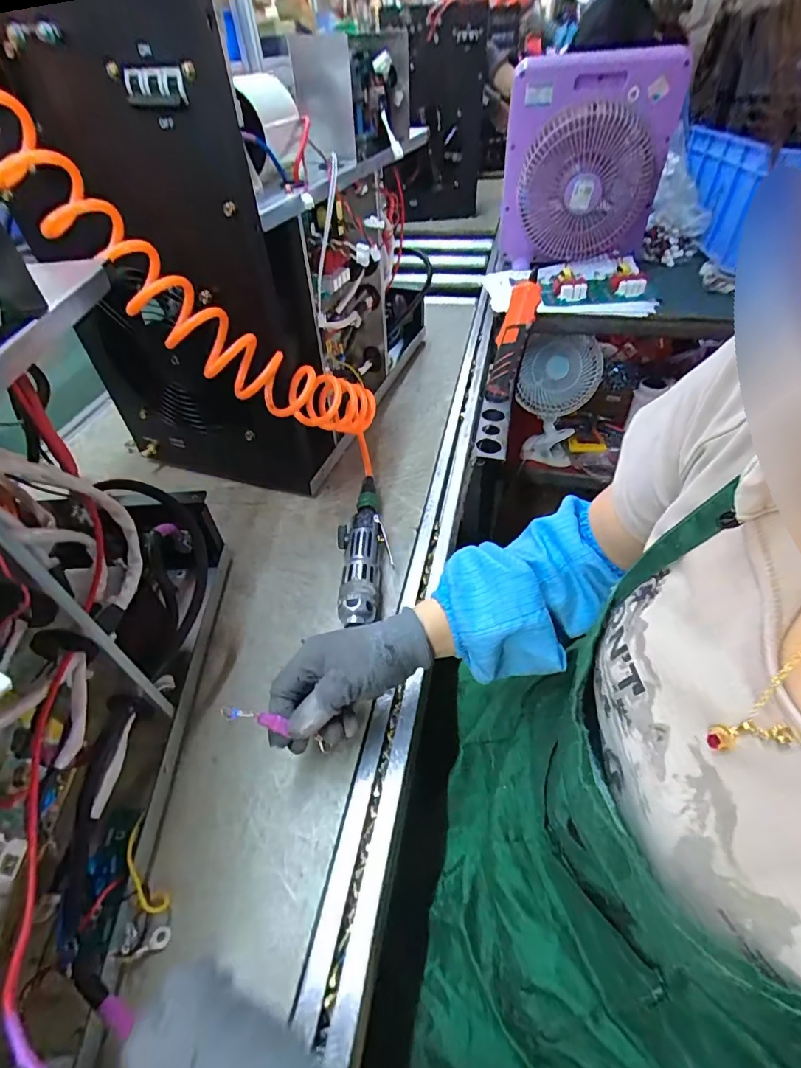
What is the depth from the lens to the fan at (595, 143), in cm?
99.4
